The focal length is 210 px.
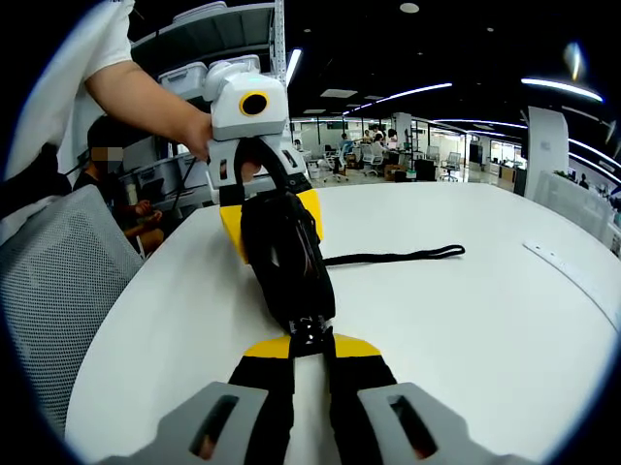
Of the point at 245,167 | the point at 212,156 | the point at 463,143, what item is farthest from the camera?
the point at 463,143

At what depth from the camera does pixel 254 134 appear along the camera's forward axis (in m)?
0.185

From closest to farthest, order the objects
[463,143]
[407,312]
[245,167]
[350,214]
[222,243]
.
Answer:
1. [407,312]
2. [245,167]
3. [222,243]
4. [350,214]
5. [463,143]

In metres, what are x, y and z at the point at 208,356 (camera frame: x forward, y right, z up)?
(0.113, -0.074, -0.082)

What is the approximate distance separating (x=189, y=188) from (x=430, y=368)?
138.6 centimetres

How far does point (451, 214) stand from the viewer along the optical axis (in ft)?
1.076

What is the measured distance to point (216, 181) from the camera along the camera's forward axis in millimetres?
168

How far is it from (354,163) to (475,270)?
17.694ft

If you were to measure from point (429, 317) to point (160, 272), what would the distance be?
11.81 inches

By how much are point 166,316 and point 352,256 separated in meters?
0.197

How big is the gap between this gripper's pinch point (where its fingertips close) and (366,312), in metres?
0.043

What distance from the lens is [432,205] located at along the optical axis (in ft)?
1.239

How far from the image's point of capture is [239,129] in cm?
16.8

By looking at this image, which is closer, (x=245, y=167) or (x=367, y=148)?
(x=245, y=167)

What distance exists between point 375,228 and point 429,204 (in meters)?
0.190

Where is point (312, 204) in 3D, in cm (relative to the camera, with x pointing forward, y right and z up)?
(19.3, -0.1, 3.2)

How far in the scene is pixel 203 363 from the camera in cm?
10.6

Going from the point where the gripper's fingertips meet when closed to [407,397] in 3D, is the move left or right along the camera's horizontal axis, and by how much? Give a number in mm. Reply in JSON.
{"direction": "right", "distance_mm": 26}

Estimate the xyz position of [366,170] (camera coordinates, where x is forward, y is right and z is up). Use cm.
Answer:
(476.8, 128.4, 171.3)

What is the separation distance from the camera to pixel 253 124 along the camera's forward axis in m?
0.167

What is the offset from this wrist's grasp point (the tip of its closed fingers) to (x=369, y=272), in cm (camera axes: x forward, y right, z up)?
(7.0, 5.0, 2.9)

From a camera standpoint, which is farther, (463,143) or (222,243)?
(463,143)

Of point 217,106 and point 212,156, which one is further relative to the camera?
point 212,156

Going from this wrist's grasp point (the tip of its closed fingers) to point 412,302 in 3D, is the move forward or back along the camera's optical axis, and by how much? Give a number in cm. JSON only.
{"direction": "forward", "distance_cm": 2.5}

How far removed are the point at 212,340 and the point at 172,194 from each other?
4.146 ft

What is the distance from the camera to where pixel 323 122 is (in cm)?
532.7

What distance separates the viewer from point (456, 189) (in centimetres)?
52.9
